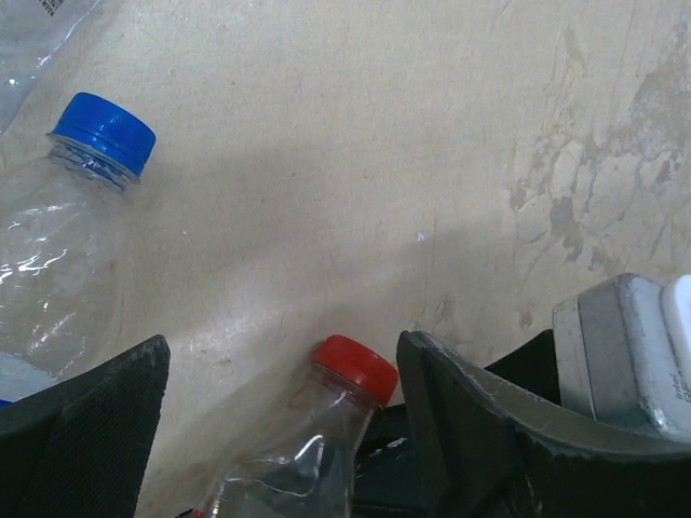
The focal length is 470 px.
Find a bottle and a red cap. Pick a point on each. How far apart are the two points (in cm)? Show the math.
Bottle: at (287, 480), depth ≈ 19.5 cm
Red cap: at (344, 356), depth ≈ 21.2 cm
Offset in the image plane ≈ 5.5 cm
Depth offset = 21.2 − 19.5 = 1.7 cm
Distance = √(offset in the image plane² + depth offset²) = √(5.5² + 1.7²) = 5.8 cm
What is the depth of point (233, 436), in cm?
22.1
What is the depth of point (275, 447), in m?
0.202
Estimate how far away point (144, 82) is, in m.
0.187
